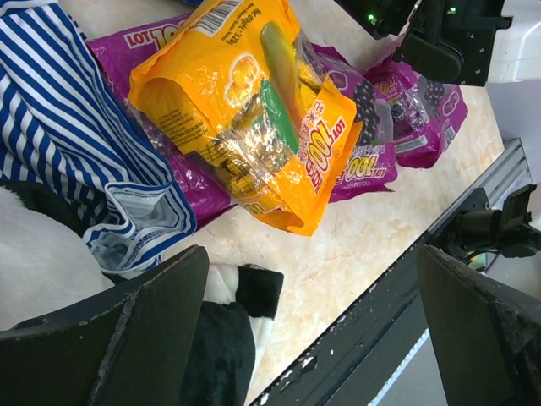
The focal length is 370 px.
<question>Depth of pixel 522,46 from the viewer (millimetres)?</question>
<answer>260 millimetres</answer>
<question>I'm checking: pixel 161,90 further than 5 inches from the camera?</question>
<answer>yes</answer>
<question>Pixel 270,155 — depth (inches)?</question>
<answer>10.2 inches</answer>
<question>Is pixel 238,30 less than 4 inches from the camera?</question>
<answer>no</answer>
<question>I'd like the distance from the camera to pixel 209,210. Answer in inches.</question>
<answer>11.6 inches</answer>
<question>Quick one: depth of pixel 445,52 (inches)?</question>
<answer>10.9 inches</answer>
